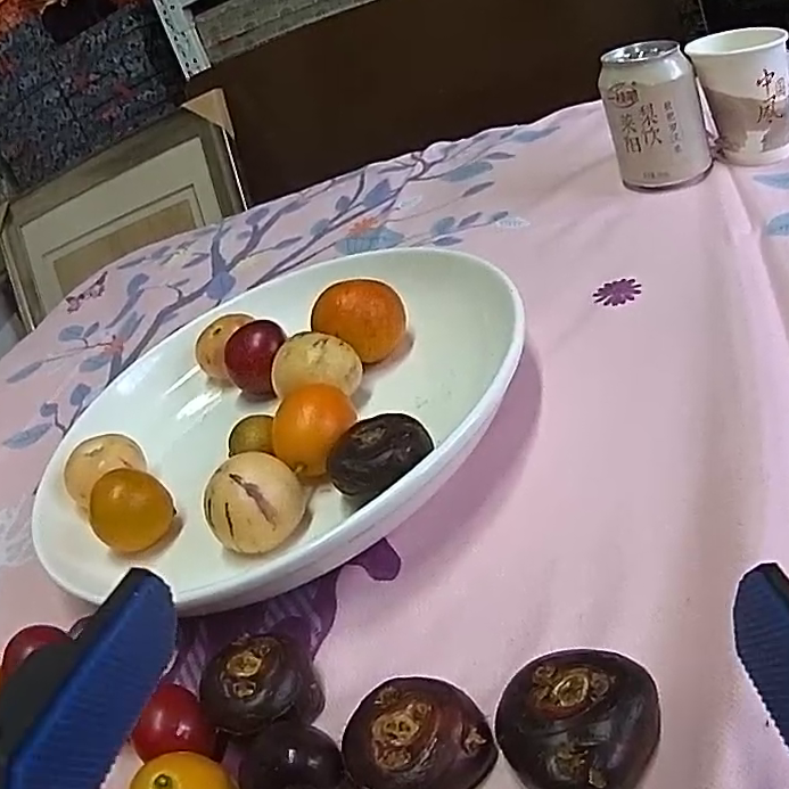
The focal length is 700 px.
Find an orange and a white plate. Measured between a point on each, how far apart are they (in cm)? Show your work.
Orange: at (360, 311), depth ~ 33.4 cm
White plate: at (461, 352), depth ~ 32.9 cm
Difference in the image plane ~ 5.2 cm
Depth difference = 33.4 - 32.9 = 0.5 cm
Total distance = sqrt(difference in the image plane**2 + depth difference**2) = sqrt(5.2**2 + 0.5**2) = 5.2 cm
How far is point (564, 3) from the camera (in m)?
1.04
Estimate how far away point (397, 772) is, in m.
0.16
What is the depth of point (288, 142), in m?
1.20
